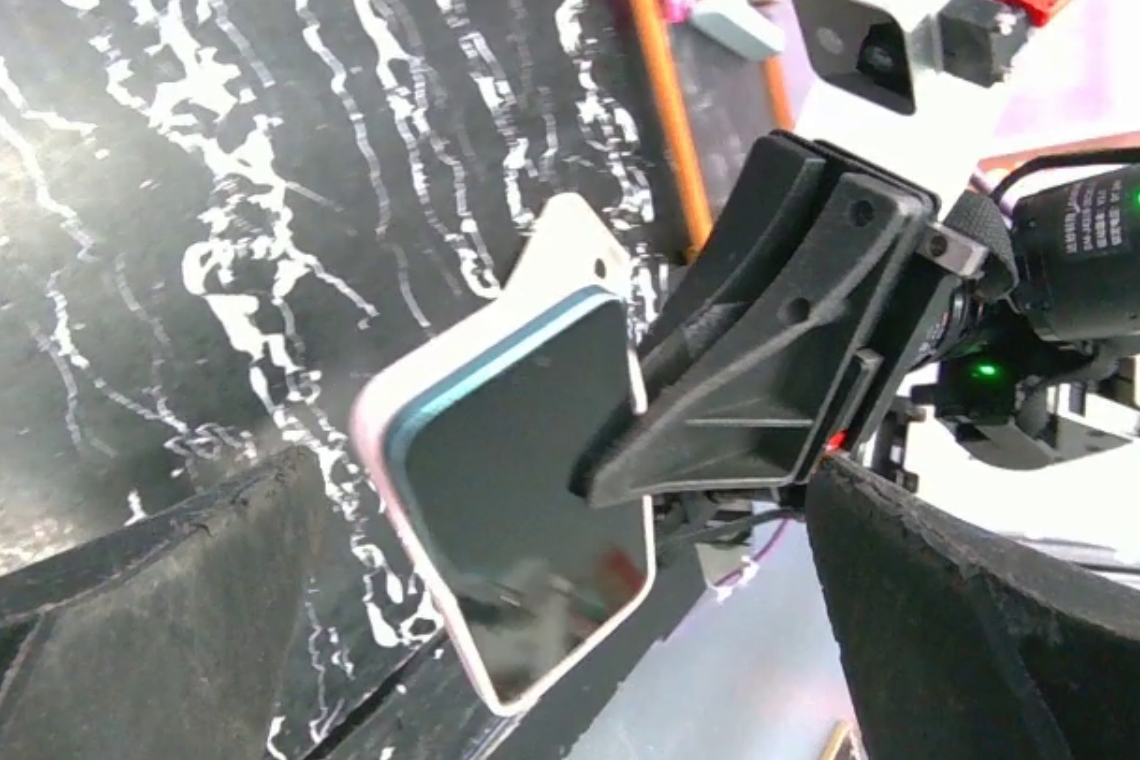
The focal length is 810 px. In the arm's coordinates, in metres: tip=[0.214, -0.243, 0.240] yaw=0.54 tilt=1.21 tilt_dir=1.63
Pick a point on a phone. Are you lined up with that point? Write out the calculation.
Phone: at (482, 416)
Going straight down, the gripper lands at: (404, 457)
Offset right in the picture ~ 0.017 m
Offset up in the picture ~ 0.009 m
Picture right, in the arm's axes = (cos(yaw), sin(yaw)) = (cos(0.54), sin(0.54)) = (0.858, 0.514)
Picture up, in the arm's axes = (-sin(yaw), cos(yaw)) = (-0.514, 0.858)
Move = offset right * picture right + offset up * picture up = 0.017 * (0.858, 0.514) + 0.009 * (-0.514, 0.858) = (0.010, 0.016) m
Target = tip + move = (0.214, -0.243) + (0.010, 0.016) = (0.224, -0.227) m
Distance to move = sqrt(0.010**2 + 0.016**2) = 0.019 m
Lined up (within 0.02 m)? 0.019 < 0.02, so yes
